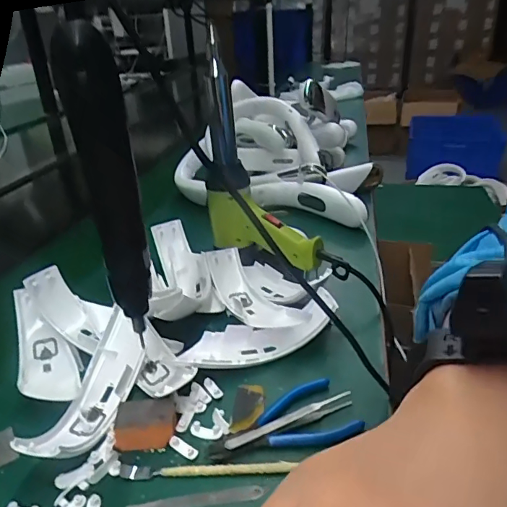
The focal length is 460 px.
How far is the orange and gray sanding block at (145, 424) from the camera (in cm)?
37.7
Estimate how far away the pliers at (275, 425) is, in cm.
37.9
